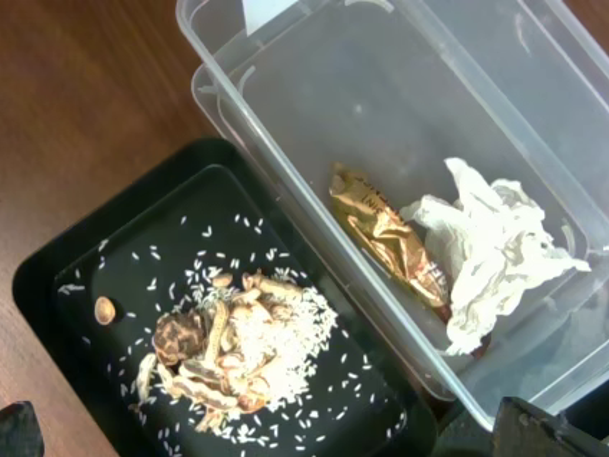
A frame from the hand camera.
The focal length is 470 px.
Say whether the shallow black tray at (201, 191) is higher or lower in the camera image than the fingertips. higher
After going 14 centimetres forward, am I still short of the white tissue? yes
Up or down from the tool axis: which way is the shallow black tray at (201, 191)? down
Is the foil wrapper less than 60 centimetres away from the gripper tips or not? yes
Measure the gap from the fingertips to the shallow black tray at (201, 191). 28.6 centimetres
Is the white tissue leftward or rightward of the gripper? right
